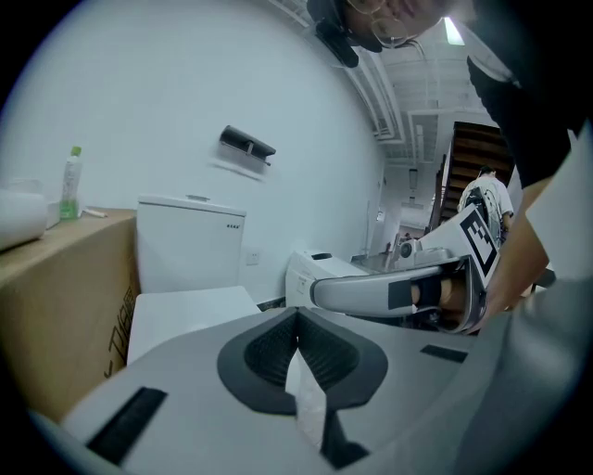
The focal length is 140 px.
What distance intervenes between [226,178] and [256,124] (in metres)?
0.369

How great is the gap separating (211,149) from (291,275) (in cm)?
87.9

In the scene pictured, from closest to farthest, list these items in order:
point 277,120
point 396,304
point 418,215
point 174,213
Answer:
1. point 396,304
2. point 174,213
3. point 277,120
4. point 418,215

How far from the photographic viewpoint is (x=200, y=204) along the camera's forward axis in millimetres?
385

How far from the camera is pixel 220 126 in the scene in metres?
0.538

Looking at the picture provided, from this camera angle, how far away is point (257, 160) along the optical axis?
72.3 centimetres

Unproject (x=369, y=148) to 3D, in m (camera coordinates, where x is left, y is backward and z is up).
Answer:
(-1.153, -1.799, 1.387)

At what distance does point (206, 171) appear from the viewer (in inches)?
21.96

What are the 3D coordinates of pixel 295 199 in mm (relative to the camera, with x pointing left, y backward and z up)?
(-3, -988, 278)

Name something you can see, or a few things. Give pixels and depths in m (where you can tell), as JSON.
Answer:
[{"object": "flat lid", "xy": [184, 310], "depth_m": 0.297}, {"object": "tank", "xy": [190, 246], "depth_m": 0.385}, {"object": "bottle", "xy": [68, 183]}]

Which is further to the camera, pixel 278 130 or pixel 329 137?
pixel 329 137

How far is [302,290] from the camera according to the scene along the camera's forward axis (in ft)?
2.770

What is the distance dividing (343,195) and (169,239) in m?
1.526

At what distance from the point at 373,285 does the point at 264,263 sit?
882 mm

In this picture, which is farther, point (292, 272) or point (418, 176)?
point (418, 176)

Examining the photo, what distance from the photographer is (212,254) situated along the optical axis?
1.443ft

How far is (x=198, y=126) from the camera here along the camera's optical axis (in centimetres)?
46.9

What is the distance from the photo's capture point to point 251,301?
437mm
